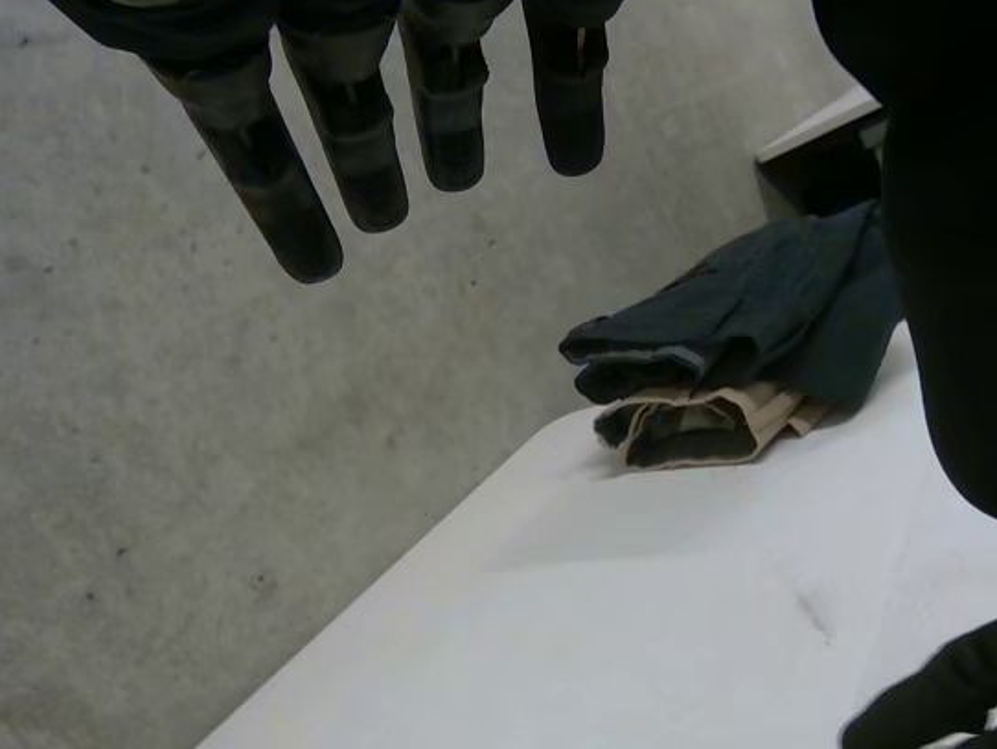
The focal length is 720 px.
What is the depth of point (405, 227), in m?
0.867
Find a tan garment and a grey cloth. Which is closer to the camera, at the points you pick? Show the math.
Tan garment: pixel (657, 429), depth ~ 63.0 cm
Grey cloth: pixel (790, 306), depth ~ 53.5 cm
Compare the depths: 53.5 < 63.0
Closer: grey cloth
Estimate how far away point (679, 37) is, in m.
1.491
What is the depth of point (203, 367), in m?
0.662
